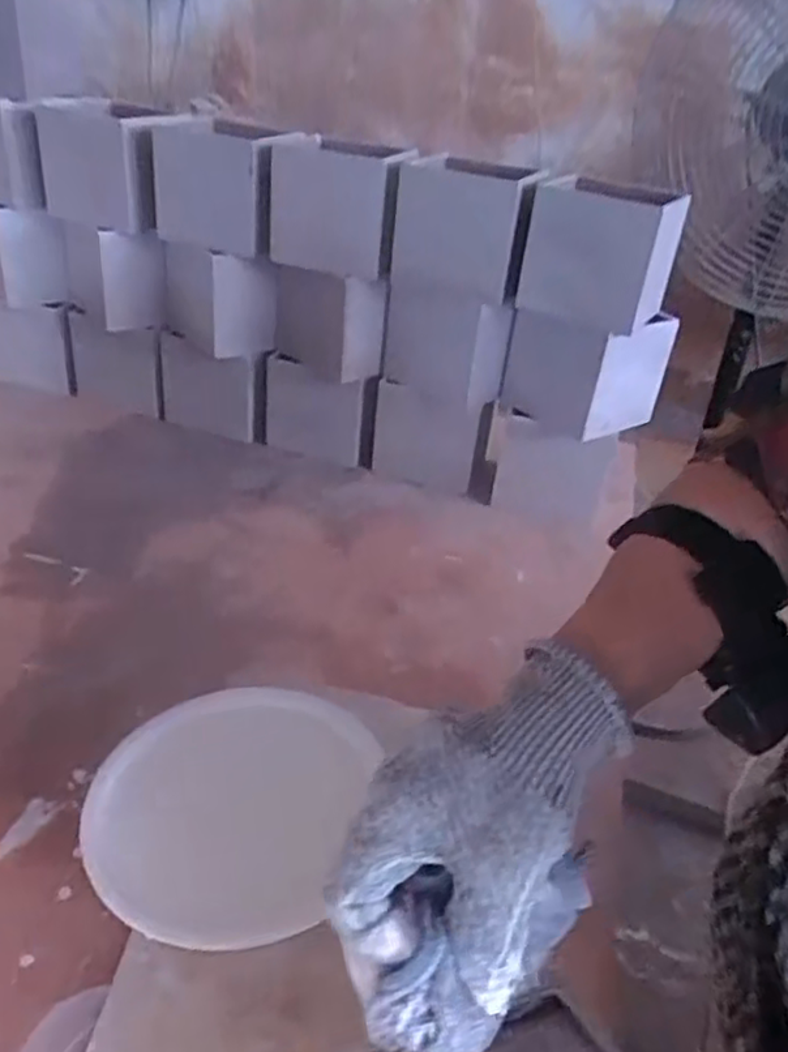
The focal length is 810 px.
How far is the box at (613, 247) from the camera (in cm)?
74.2
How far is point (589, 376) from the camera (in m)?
0.76
